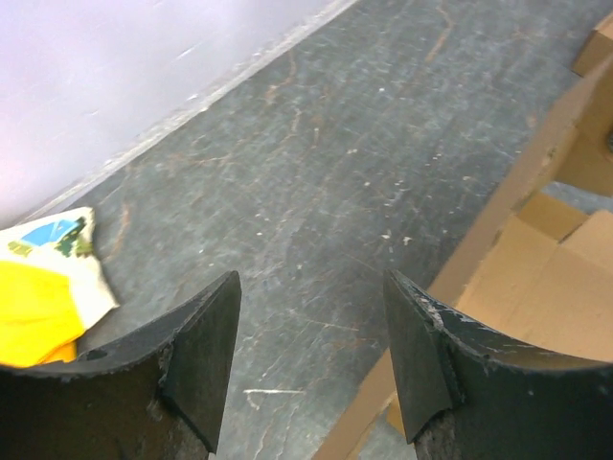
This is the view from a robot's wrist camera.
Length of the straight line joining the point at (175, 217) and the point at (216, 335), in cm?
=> 42.8
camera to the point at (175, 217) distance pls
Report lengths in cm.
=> 50.6
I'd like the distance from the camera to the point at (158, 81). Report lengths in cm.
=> 50.1
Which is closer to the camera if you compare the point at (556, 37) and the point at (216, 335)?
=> point at (216, 335)
